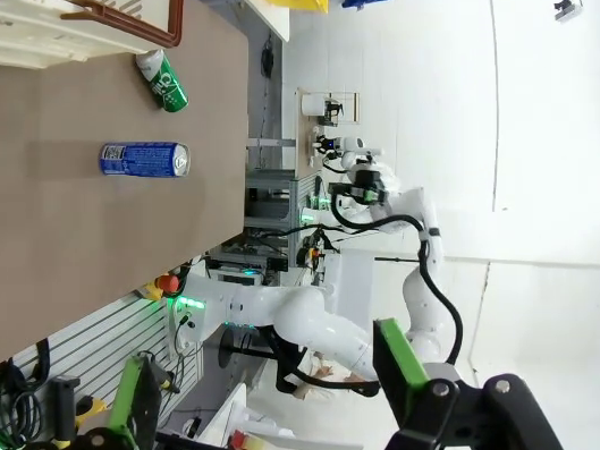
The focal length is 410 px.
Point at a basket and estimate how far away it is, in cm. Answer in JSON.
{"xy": [51, 8], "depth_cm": 23.6}
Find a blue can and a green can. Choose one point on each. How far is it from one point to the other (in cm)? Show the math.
Blue can: pixel (145, 158), depth ~ 56.9 cm
Green can: pixel (162, 79), depth ~ 67.5 cm
Offset across the image ~ 15.4 cm
Depth offset = 67.5 - 56.9 = 10.6 cm
Total distance = sqrt(offset across the image**2 + depth offset**2) = sqrt(15.4**2 + 10.6**2) = 18.7 cm
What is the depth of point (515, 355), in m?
3.724
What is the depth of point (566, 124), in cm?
321.4
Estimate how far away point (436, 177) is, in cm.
390.3
